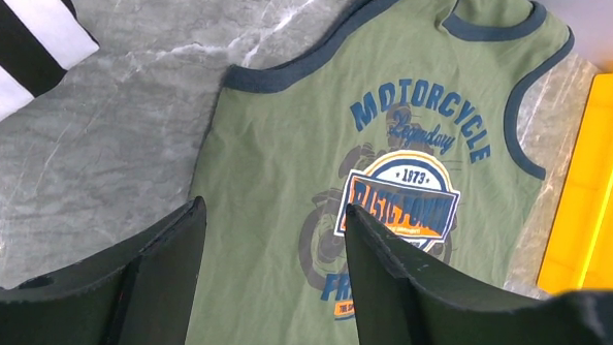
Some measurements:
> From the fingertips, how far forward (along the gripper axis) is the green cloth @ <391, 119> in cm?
20.3 cm
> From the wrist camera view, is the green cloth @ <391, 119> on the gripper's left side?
nope
